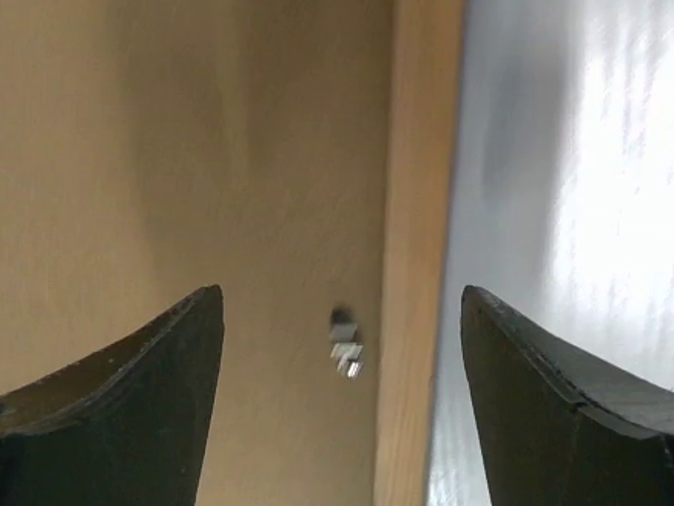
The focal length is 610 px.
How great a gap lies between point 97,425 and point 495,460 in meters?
0.074

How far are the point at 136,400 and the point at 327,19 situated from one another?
110mm

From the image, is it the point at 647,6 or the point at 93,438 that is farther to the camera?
the point at 647,6

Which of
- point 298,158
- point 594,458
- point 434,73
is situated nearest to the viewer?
point 594,458

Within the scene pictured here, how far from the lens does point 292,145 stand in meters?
0.170

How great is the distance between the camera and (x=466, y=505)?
0.727 feet

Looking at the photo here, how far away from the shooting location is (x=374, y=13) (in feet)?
0.497

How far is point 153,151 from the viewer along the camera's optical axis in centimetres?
18.1

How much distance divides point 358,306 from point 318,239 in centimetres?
2.4

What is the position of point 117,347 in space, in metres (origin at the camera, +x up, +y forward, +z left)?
(-0.016, 0.103, 0.038)

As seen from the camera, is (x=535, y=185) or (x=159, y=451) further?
(x=535, y=185)

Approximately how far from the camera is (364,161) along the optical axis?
16.6cm

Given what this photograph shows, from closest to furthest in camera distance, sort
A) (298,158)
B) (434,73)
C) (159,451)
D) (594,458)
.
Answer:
(594,458) < (159,451) < (434,73) < (298,158)

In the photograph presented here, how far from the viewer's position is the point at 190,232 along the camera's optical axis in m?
0.188

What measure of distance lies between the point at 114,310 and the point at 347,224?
0.090 meters

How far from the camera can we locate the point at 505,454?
4.25 inches

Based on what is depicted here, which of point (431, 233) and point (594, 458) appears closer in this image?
point (594, 458)

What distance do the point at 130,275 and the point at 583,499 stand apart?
0.531 ft

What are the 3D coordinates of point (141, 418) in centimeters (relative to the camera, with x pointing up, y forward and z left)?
(-2.4, 9.0, 2.9)

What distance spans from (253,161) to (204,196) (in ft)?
0.067

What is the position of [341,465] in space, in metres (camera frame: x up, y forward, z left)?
(-0.071, 0.207, -0.001)

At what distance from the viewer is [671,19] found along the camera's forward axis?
14.1 centimetres

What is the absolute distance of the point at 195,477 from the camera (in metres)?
0.122
